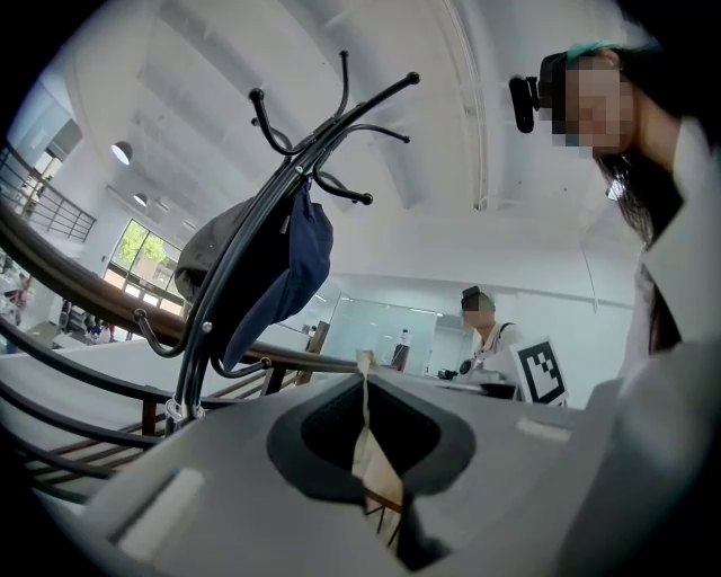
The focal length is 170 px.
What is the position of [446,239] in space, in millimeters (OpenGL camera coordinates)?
(1207, 719, -2234)

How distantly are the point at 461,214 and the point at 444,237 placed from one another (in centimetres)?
54.3

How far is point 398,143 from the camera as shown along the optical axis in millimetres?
1858

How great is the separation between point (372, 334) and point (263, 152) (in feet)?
14.716

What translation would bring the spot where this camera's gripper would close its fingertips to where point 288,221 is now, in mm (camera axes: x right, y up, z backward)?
(-99, 139, -85)

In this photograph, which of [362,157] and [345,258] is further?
[345,258]

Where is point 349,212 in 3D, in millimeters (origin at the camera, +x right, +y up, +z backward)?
(-259, 1641, -3416)

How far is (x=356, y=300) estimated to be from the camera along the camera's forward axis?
15.331 ft

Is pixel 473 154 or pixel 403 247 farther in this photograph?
pixel 403 247

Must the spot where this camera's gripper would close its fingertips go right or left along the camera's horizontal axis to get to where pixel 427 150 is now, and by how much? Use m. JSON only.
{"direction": "right", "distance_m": 0.858}

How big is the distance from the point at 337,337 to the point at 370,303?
1245 millimetres

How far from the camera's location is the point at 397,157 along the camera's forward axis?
2.052 m

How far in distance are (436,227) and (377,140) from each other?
1.495 m

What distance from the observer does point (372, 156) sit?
211.7 centimetres

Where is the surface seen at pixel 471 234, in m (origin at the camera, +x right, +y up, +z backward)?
(1.532, 0.769, -2.089)

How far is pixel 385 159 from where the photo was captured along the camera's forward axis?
2.025 meters

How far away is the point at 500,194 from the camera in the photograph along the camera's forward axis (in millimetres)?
1780

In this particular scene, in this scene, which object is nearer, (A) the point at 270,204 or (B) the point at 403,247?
(A) the point at 270,204

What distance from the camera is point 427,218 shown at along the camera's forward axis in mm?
2547

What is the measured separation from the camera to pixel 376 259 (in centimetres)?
261.1

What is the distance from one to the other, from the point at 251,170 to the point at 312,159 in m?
3.985

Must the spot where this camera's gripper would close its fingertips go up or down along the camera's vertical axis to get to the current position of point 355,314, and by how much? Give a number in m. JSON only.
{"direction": "down", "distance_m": 0.618}

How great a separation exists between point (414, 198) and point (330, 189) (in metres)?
2.921

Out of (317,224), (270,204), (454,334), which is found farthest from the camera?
(454,334)

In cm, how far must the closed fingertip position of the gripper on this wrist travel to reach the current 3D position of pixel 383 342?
395.4

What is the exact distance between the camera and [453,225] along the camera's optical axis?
7.484 ft

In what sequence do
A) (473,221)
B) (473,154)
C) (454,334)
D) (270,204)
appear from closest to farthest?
1. (270,204)
2. (473,154)
3. (473,221)
4. (454,334)
